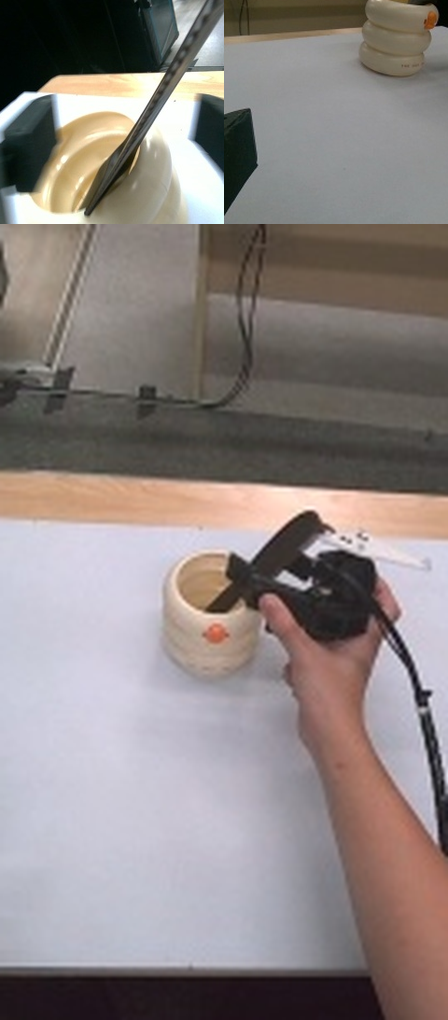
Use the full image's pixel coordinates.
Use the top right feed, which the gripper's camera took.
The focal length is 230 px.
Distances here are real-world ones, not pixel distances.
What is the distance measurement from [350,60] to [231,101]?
199 mm

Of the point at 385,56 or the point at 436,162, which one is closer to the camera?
the point at 436,162

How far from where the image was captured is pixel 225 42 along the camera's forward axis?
44.0cm

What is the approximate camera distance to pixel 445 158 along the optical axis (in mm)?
207

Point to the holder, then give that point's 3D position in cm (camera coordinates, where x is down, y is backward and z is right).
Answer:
[396, 34], at (-10.3, -30.9, 8.2)

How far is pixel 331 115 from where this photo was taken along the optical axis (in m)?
0.247

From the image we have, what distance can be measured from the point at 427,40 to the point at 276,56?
0.225 metres

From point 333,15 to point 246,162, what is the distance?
1742 millimetres

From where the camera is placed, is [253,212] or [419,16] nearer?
[253,212]

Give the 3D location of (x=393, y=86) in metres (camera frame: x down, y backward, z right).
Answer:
(-0.035, -0.317, 0.079)

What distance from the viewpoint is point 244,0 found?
138.6 centimetres

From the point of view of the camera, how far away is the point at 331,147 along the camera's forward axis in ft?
0.682

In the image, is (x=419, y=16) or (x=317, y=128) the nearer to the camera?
(x=317, y=128)

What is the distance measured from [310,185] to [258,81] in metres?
0.171

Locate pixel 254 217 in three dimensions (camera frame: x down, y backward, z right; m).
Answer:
(0.066, -0.149, -0.051)

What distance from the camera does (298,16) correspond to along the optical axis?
1.573 metres

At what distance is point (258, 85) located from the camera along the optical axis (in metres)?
0.284

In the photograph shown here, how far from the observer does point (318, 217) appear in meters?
0.151
